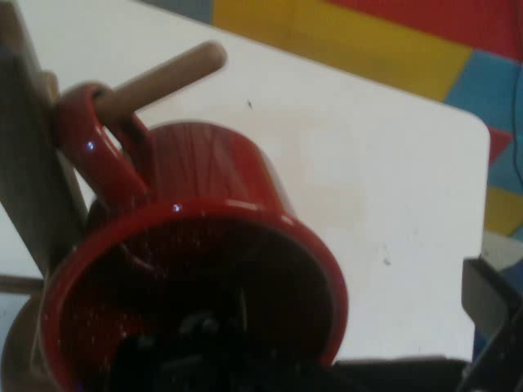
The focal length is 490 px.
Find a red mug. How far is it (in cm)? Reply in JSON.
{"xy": [194, 207], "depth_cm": 15.0}
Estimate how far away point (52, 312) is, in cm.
15.4
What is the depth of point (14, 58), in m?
0.127
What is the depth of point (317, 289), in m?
0.186
